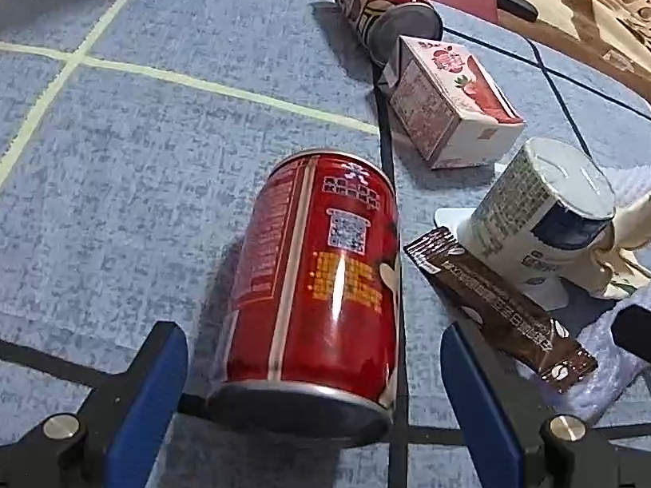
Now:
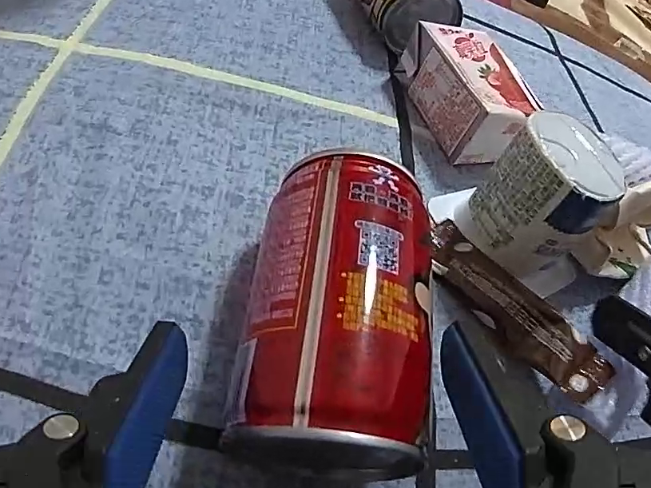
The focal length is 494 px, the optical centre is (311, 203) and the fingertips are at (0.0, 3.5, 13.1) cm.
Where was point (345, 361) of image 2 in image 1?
[315, 327]
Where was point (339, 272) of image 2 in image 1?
[311, 252]
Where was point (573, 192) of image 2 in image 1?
[557, 204]
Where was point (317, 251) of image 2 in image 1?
[293, 234]
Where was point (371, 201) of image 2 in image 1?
[341, 193]
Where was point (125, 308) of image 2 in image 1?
[125, 291]
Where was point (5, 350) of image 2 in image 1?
[16, 326]
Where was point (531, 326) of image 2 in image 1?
[516, 321]
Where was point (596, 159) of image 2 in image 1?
[584, 177]
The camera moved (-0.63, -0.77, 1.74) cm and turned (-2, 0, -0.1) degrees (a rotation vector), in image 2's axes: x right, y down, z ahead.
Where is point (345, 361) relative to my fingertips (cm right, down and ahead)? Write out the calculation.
Same point in image 1: (315, 327)
Lens distortion: small
With the camera's turn undone = (315, 327) rotated by (2, 0, 0.1) degrees = (315, 309)
Shift in y = 309 − 361 = -52 px
Pixels from centre = 309 − 203 = 106 px
Depth = (focal length × move down − pixels from centre × move ahead) ÷ shift = (494 × (-0.77) − 106 × 1.74) ÷ (-52) = (-380.38 − 184.44) ÷ (-52) = -564.82 ÷ (-52) = 10.9 cm
Right of the camera ≈ 0.8 cm
Down from the camera ≈ 3.6 cm
From the fingertips = (right, down, depth) − fingertips = (0.8, 3.6, 10.9) − (0.0, 3.5, 13.1) = (0.8, 0.1, -2.2) cm
Would the fingertips close on that exact spot? yes
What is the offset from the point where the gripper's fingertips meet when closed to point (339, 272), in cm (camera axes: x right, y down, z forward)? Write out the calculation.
Same point in image 1: (311, 252)
Lens distortion: small
With the camera's turn undone = (311, 252) rotated by (2, 0, 0.1) degrees = (311, 235)
Shift in y = 235 − 272 = -37 px
Pixels from centre = 235 − 203 = 32 px
Depth = (focal length × move down − pixels from centre × move ahead) ÷ shift = (494 × (-0.77) − 32 × 1.74) ÷ (-37) = (-380.38 − 55.68) ÷ (-37) = -436.06 ÷ (-37) = 11.8 cm
Right of the camera = (x − centre x) × depth ÷ focal length = (339 − 311) × 11.8 ÷ 494 = 0.7 cm
Down from the camera = (y − centre y) × depth ÷ focal length = (272 − 203) × 11.8 ÷ 494 = 1.6 cm
From the fingertips = (right, down, depth) − fingertips = (0.7, 1.6, 11.8) − (0.0, 3.5, 13.1) = (0.7, -1.9, -1.3) cm
Would the fingertips close on that exact spot? no
